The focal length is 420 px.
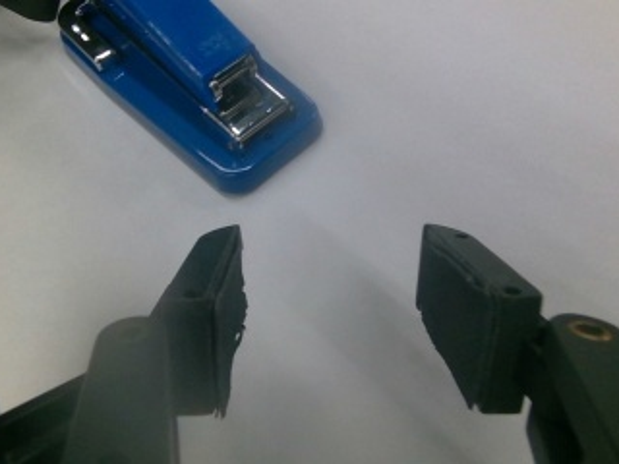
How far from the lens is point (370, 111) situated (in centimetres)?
17.0

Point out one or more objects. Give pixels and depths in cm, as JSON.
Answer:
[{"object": "stapler", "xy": [192, 82], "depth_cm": 14.7}]

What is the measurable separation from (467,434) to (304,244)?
74mm

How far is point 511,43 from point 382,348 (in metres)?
0.145

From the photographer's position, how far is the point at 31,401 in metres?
0.061

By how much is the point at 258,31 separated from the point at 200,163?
8.4 cm

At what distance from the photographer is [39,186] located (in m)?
0.162

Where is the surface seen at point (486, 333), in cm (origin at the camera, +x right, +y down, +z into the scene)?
(3.1, 1.8, 7.5)

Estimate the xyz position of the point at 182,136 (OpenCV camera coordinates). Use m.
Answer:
(-0.048, -0.036, 0.157)

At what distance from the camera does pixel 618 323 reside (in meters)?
0.128

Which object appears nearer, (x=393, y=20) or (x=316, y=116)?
(x=316, y=116)

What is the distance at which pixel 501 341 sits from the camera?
2.89 inches

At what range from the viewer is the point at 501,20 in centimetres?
19.0

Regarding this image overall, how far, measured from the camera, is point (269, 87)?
0.517ft

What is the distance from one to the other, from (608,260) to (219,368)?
0.424 ft

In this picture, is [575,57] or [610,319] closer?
[610,319]

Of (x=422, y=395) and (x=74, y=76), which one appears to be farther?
(x=74, y=76)

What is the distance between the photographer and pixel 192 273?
79mm
